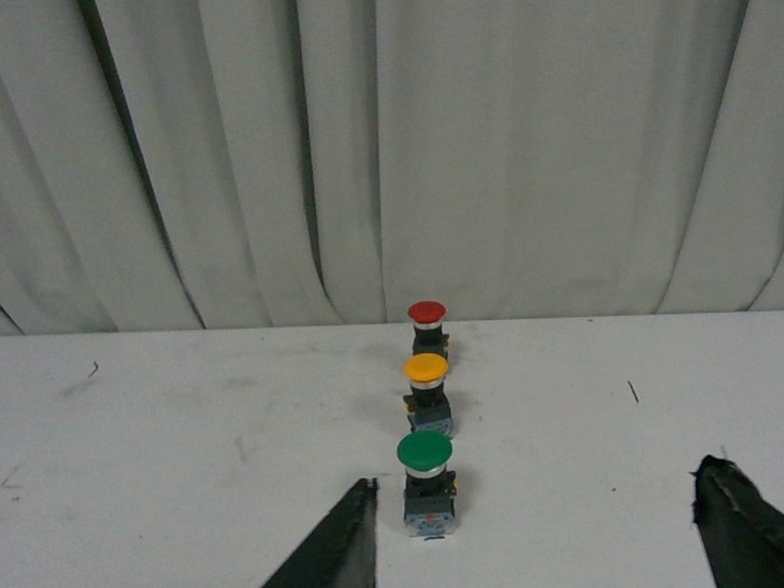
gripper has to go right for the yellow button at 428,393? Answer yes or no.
No.

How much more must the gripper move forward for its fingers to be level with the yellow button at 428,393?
Approx. 33.1 cm.

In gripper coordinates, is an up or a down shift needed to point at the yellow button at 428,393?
Down.

